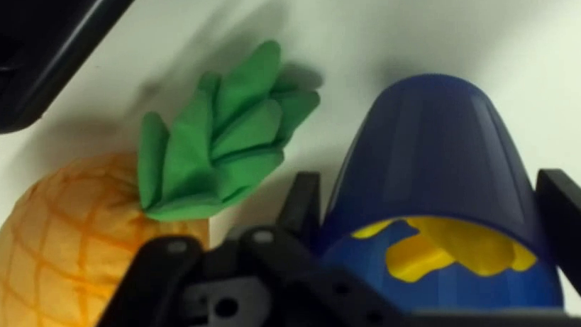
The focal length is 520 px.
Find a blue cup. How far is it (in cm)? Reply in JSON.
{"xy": [434, 156], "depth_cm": 14.7}
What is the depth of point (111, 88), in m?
0.227
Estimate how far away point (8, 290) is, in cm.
21.0
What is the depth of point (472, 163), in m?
0.145
